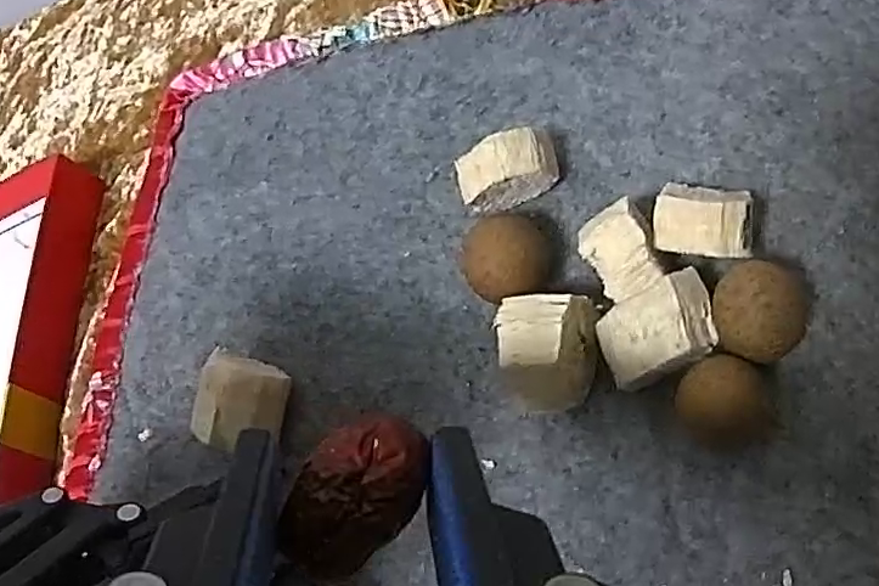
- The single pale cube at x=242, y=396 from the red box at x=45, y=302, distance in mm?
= 127
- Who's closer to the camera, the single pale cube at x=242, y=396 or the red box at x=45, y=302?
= single pale cube
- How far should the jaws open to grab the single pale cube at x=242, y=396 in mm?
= 28
